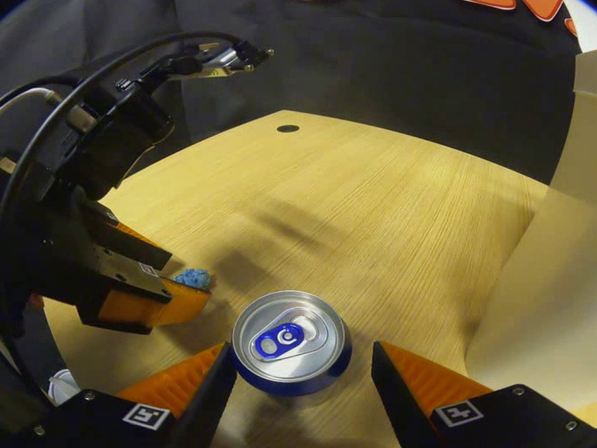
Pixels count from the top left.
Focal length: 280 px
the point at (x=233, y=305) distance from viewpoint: 24cm.
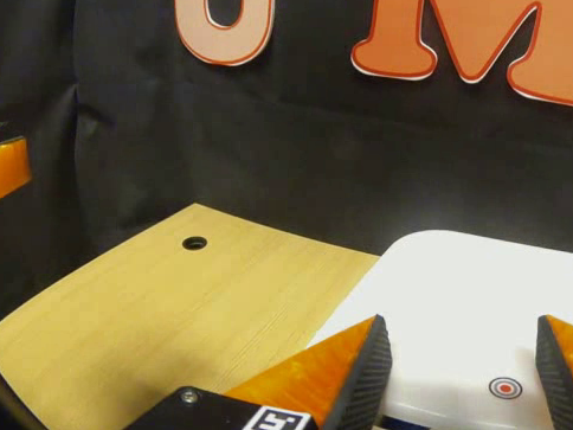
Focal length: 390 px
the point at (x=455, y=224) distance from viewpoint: 54cm.
